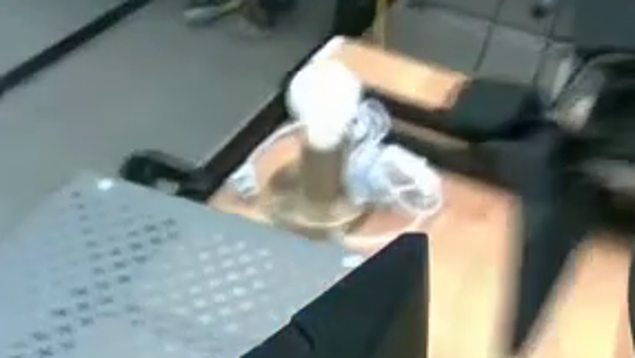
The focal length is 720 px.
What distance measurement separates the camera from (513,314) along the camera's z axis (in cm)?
28.8

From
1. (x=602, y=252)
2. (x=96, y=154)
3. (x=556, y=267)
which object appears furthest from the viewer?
(x=96, y=154)

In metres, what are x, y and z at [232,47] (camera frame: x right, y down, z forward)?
(-0.300, -0.485, 2.746)

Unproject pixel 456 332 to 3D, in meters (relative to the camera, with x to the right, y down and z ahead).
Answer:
(0.117, 0.128, 0.597)

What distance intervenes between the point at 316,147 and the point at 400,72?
0.870 feet

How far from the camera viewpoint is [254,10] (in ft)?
8.558

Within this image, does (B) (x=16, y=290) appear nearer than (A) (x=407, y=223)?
Yes

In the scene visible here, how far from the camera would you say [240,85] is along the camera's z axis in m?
2.552

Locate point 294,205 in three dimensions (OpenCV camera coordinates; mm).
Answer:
(-17, 23, 654)

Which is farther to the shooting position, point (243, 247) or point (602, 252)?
point (602, 252)

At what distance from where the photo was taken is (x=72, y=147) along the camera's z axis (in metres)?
2.264

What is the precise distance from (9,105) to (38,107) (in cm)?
8.3

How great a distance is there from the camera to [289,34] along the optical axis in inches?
111.51

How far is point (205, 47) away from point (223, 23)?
183 millimetres

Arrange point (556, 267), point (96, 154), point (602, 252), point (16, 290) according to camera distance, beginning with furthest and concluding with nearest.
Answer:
point (96, 154) → point (602, 252) → point (16, 290) → point (556, 267)

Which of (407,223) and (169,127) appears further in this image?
(169,127)

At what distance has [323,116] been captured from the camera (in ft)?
1.916

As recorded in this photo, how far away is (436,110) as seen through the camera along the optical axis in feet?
2.543

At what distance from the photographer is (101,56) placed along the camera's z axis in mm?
2654

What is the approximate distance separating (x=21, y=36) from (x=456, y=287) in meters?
2.413

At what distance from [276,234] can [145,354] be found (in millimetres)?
108

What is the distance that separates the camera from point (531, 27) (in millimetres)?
2659

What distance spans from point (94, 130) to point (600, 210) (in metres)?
2.194
